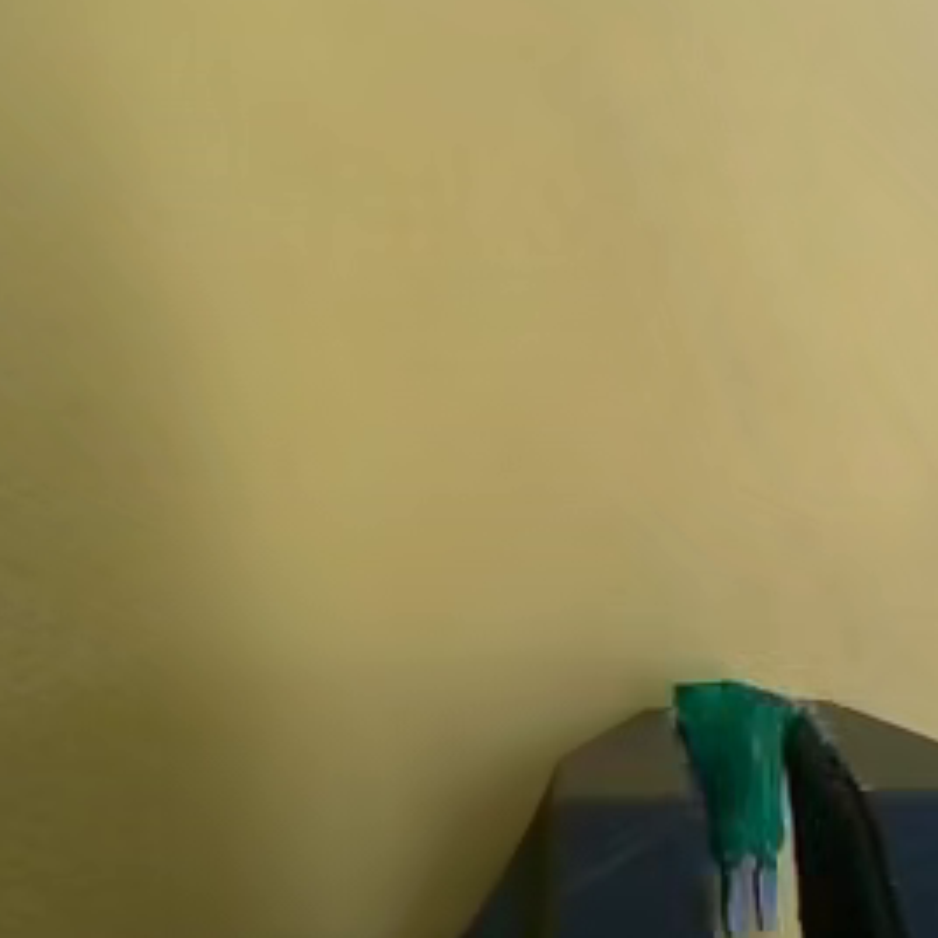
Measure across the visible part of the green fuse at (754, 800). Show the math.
Actual size ≈ 1.8 cm
Edges: (729, 685), (776, 897)
Apparent size = √((776 - 729)² + (897 - 685)²) = 217 px
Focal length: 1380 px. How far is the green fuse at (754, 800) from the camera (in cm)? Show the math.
Depth = focal length × actual size / apparent size = 1380 × 1.8 / 217 = 11.4 cm
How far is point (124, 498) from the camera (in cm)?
7.5
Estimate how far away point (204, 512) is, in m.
0.08
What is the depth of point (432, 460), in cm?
9.4
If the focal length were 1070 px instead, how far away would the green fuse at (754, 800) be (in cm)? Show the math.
Depth = focal length × actual size / apparent size = 1070 × 1.8 / 217 = 8.9 cm
